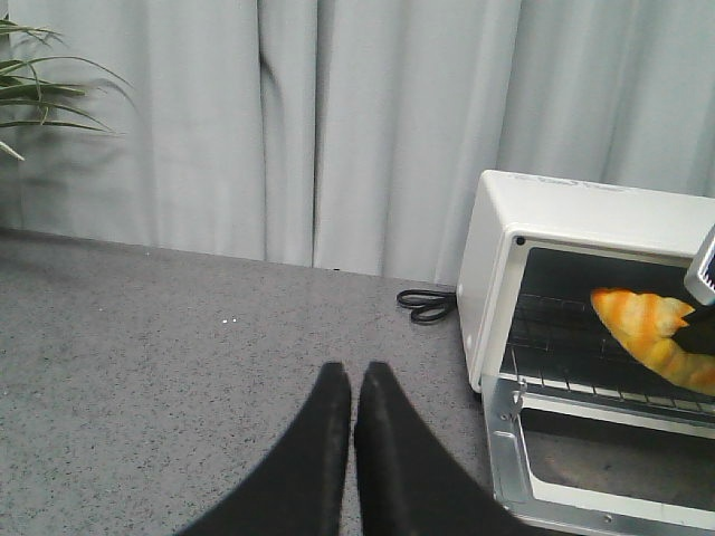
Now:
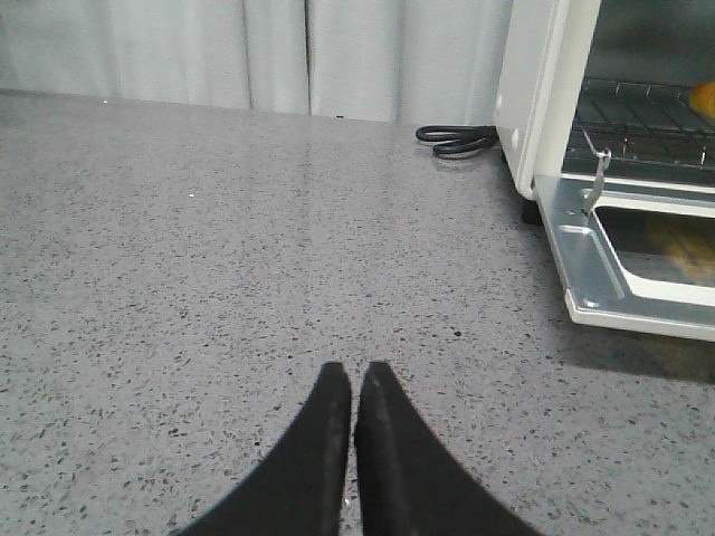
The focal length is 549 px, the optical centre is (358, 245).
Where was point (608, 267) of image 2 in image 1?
[521, 473]
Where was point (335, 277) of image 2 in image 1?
hidden
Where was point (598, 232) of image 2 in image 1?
[518, 438]
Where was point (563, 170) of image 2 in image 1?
[501, 369]
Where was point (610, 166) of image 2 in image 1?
[535, 363]
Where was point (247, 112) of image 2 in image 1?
[263, 263]
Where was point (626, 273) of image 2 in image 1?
[532, 477]
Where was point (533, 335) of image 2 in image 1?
hidden
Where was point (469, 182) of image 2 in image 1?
[436, 351]
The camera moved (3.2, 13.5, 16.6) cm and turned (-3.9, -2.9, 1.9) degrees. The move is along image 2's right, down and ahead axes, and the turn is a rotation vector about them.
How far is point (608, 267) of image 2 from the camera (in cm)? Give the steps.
Match in image 1: (521, 473)
Lens distortion: small
Corrected for the turn = (521, 473) rotated by (3.9, 2.9, -1.9) degrees = (554, 428)
Disparity in y = 428 - 267 = 161 px
Pixels from centre = 428 - 245 = 183 px
Depth = (focal length · move down - pixels from centre · move ahead) / disparity = (549 · 13.5 - 183 · 16.6) / 161 = (7411.5 - 3037.8) / 161 = 4373.7 / 161 = 27.2 cm
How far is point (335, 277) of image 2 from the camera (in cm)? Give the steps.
Match in image 1: hidden, so can't triangulate
Estimated depth ≈ 32.8 cm
